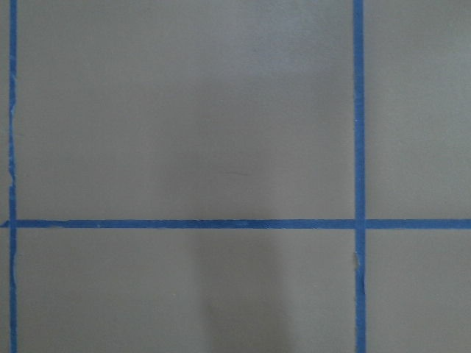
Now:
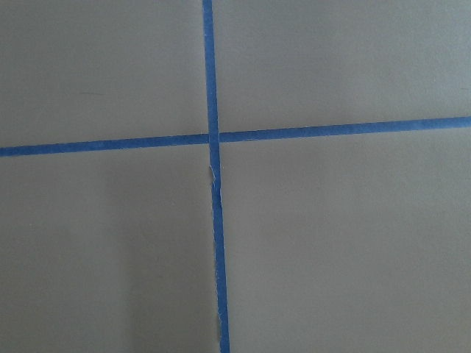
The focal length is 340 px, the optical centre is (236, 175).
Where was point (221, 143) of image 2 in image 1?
[367, 230]
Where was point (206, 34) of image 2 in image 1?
[356, 120]
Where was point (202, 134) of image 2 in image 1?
[347, 219]
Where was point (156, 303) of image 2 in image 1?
out of view
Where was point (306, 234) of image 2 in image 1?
[454, 328]
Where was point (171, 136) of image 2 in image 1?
[315, 219]
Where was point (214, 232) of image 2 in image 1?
[356, 317]
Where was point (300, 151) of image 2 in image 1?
[452, 244]
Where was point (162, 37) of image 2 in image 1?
[309, 120]
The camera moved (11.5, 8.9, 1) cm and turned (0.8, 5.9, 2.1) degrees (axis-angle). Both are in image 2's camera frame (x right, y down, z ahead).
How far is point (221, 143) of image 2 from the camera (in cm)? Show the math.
In image 1: (367, 230)
Lens distortion: small
With the camera's turn undone = (367, 230) rotated by (-0.8, -5.9, -2.1) degrees = (330, 229)
Shift in x = 330 - 221 = 109 px
Pixels from centre = 330 - 236 = 94 px
Depth = (focal length * move right - pixels from centre * move ahead) / shift = (340 * 11.5 - 94 * 1) / 109 = (3910 - 94) / 109 = 3816 / 109 = 35.0 cm
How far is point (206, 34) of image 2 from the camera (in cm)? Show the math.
In image 1: (356, 120)
Lens distortion: small
With the camera's turn undone = (356, 120) rotated by (-0.8, -5.9, -2.1) degrees = (316, 123)
Shift in x = 316 - 206 = 110 px
Pixels from centre = 316 - 236 = 80 px
Depth = (focal length * move right - pixels from centre * move ahead) / shift = (340 * 11.5 - 80 * 1) / 110 = (3910 - 80) / 110 = 3830 / 110 = 34.8 cm
